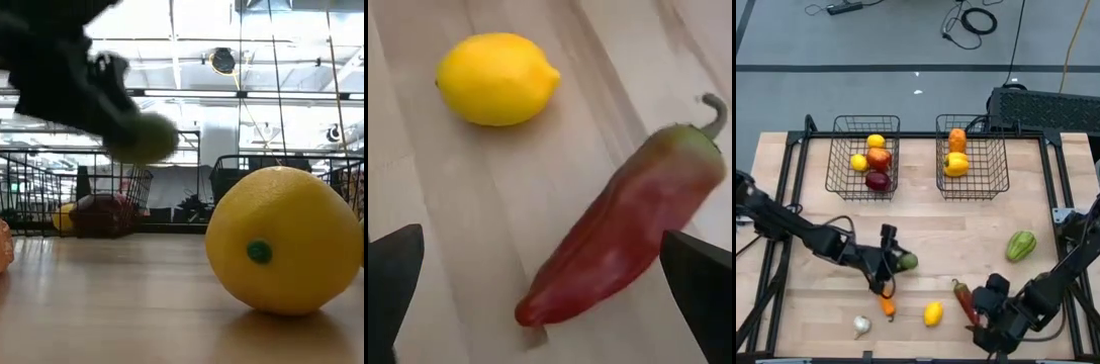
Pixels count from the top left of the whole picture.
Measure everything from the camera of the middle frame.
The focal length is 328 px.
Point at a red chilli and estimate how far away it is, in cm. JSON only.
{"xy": [625, 227], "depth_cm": 14.9}
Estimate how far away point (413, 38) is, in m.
0.237
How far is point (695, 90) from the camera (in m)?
0.185
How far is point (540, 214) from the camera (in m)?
0.192
